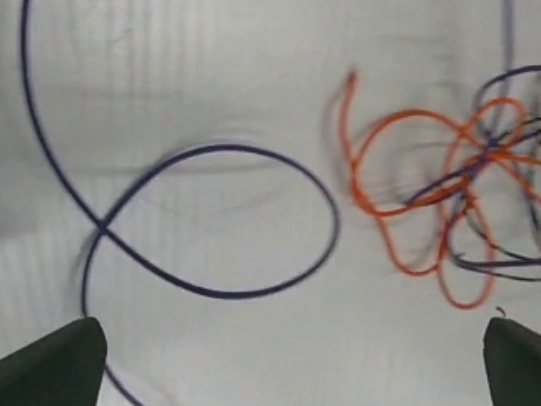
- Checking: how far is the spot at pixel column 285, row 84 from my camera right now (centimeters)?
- Roughly 20.2 cm.
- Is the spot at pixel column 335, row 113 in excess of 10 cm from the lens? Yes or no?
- Yes
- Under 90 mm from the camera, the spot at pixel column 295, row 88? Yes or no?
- No
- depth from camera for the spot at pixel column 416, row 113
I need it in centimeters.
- Looks like 22.9 cm.
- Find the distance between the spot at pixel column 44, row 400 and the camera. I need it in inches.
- I'd estimate 4.4 in.
